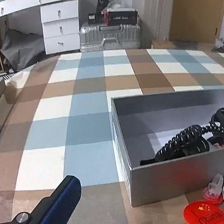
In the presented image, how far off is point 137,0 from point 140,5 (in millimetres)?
130

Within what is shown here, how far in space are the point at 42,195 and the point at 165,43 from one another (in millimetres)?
1570

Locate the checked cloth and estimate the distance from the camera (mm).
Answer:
(87, 112), 294 mm

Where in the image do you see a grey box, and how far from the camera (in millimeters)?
(207,179), 158 millimeters

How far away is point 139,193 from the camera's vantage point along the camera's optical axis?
14.9 cm

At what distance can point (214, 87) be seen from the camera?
34.7 cm

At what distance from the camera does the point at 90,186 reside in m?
0.188

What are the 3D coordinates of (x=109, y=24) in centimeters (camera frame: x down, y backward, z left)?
(-67.2, -133.2, 5.0)

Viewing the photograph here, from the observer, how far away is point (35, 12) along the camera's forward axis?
172.9 centimetres

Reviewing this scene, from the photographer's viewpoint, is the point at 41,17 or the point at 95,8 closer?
the point at 41,17

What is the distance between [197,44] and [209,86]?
203.0 centimetres

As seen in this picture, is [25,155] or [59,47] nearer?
[25,155]

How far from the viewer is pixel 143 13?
4.716ft

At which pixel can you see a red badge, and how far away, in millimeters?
(205, 215), 134 millimeters

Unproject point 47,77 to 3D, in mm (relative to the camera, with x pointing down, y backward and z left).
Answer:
(-81, -413, 155)

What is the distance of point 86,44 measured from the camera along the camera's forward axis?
54.47 inches

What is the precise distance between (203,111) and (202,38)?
7.703 feet

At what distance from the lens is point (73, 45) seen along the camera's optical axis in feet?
5.301

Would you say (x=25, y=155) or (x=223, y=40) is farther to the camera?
(x=223, y=40)

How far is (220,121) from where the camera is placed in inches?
7.83
